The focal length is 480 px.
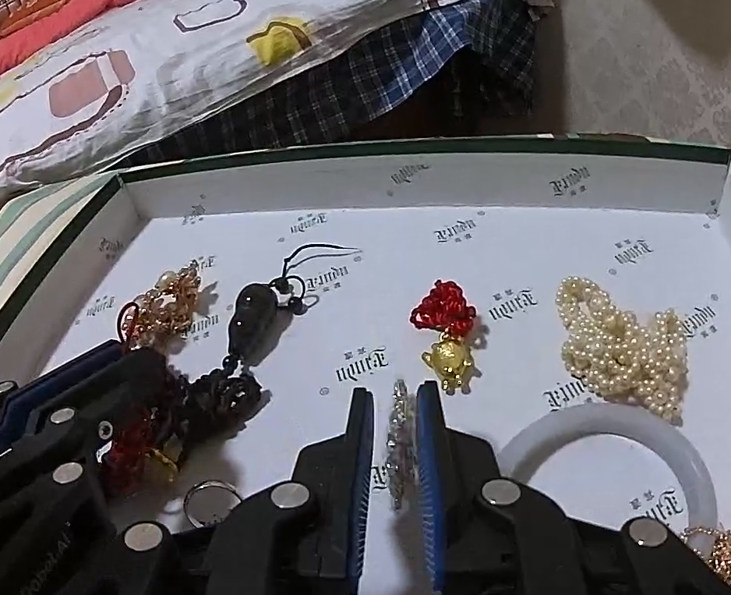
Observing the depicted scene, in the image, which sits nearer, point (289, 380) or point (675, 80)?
point (289, 380)

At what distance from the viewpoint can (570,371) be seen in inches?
5.66

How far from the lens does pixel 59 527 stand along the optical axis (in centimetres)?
6.7

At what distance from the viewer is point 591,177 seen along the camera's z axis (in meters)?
0.18

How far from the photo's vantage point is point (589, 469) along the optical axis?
121 mm

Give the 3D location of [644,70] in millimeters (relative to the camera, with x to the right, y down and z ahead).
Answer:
(436, -356, 593)

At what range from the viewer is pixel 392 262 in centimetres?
19.7

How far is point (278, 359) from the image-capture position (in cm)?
17.5

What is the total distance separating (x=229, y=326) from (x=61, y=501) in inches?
4.34

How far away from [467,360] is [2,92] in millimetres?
1046

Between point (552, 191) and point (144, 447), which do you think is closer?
point (144, 447)

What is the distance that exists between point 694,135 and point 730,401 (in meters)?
0.67

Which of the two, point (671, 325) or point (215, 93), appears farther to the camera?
point (215, 93)

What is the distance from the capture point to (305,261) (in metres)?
0.21

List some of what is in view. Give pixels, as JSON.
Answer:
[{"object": "silver sparkling chain", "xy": [400, 437]}, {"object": "white jade bangle", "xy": [689, 456]}]

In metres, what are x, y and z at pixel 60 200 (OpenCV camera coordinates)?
(-0.269, -0.083, 0.350)

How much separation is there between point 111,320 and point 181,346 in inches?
2.17

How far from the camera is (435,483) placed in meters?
0.08
